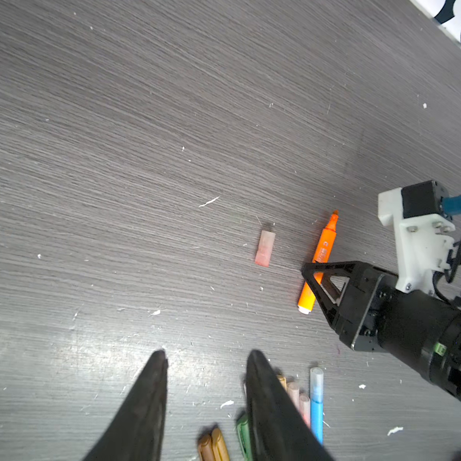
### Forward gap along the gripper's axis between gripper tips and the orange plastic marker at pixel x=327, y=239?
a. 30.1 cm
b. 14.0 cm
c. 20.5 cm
c. 20.5 cm

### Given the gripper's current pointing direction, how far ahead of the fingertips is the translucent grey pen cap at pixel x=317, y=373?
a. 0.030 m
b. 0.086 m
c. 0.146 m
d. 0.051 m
c. 0.146 m

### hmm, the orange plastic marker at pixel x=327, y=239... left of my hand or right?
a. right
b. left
a. right

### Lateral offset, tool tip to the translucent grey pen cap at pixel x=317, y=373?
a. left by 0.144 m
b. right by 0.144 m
b. right by 0.144 m

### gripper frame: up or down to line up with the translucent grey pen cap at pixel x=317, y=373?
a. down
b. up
a. down

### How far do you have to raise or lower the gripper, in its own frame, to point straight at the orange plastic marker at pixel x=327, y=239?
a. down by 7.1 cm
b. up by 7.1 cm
a. down by 7.1 cm

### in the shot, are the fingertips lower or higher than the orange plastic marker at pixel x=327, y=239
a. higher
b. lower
b. lower

